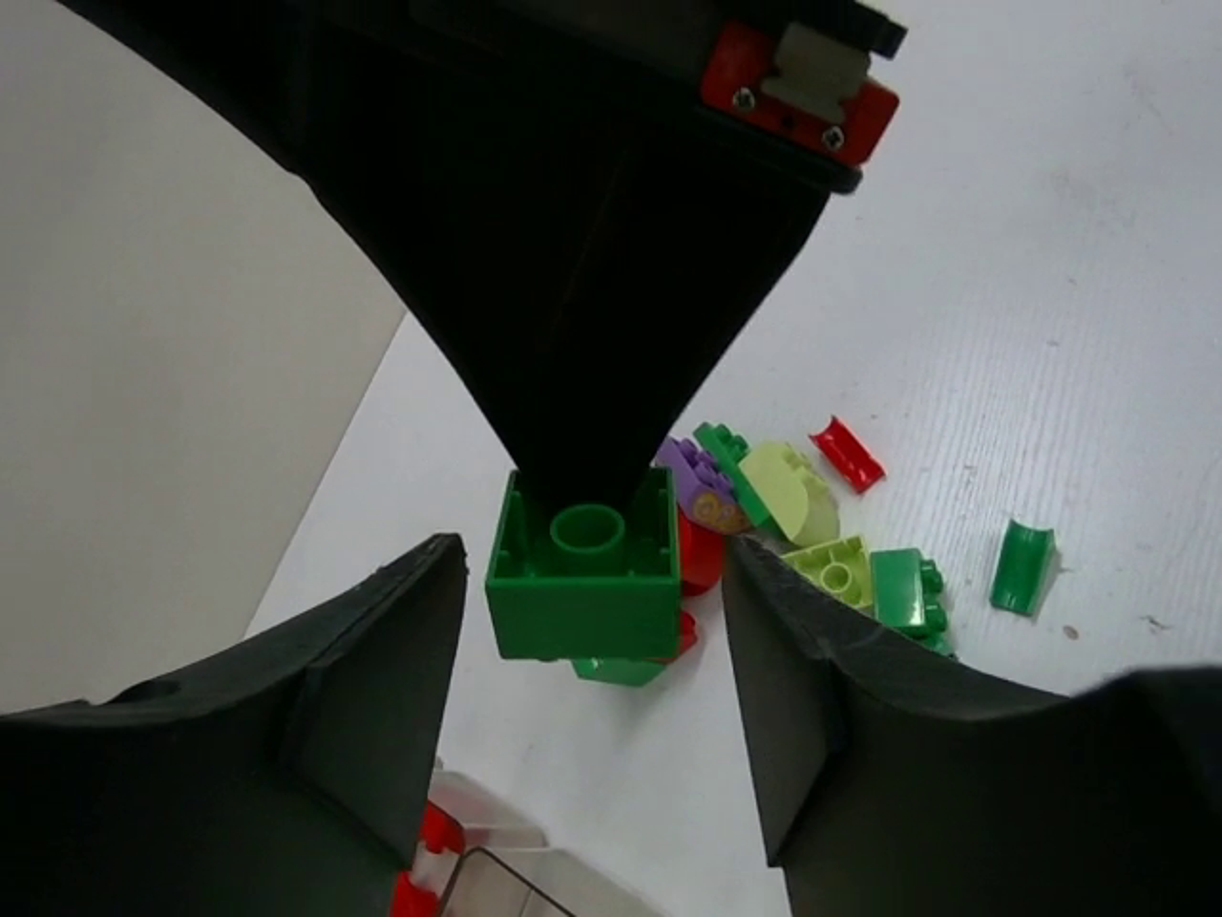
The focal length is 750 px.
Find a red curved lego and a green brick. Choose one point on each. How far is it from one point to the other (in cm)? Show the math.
Red curved lego: at (837, 444), depth ≈ 35.0 cm
Green brick: at (583, 577), depth ≈ 11.9 cm
Offset in the image plane ≈ 11.2 cm
Depth offset = 35.0 - 11.9 = 23.1 cm
Total distance = √(offset in the image plane² + depth offset²) = √(11.2² + 23.1²) = 25.7 cm
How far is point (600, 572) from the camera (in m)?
0.123
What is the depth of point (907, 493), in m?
0.336
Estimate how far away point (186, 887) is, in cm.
6.2
